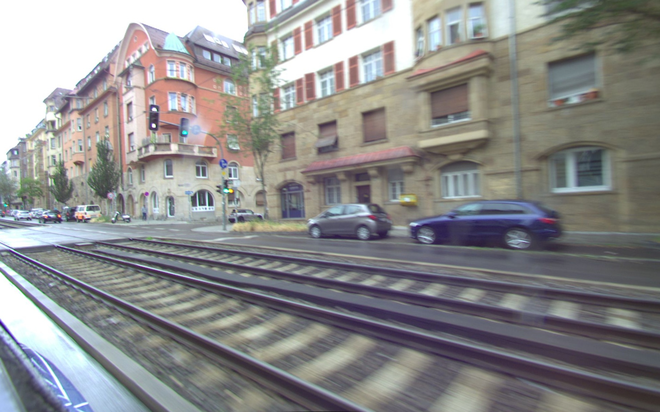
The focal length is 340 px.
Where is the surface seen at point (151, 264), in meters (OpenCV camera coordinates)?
(-4.84, 1.61, 9.56)

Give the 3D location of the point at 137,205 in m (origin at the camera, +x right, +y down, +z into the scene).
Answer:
(-22.09, 0.03, 40.49)

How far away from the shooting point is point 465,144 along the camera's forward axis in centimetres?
1490

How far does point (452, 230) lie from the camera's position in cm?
1108

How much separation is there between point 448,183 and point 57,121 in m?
77.6

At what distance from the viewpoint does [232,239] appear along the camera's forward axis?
16.2m

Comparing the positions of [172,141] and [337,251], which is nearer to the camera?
[337,251]

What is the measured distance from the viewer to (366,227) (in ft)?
44.6

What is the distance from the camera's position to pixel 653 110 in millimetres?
11203

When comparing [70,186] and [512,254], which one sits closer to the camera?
[512,254]

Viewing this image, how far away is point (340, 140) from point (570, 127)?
14027mm

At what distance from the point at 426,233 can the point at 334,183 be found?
32.7ft

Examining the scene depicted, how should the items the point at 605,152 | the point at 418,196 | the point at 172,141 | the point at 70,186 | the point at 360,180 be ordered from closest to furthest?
the point at 605,152 → the point at 418,196 → the point at 360,180 → the point at 172,141 → the point at 70,186

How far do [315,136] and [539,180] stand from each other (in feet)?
40.7

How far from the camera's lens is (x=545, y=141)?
1325 centimetres

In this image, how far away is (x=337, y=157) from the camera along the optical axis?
20.2 meters

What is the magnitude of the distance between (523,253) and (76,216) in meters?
47.1

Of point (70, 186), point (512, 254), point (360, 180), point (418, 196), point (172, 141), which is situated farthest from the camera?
point (70, 186)

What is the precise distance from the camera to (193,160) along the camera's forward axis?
124 feet

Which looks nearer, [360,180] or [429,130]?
[429,130]

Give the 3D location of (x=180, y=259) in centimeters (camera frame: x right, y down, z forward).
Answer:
(-437, 161, 1039)

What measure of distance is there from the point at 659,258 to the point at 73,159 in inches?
2678

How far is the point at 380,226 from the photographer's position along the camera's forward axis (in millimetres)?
13568
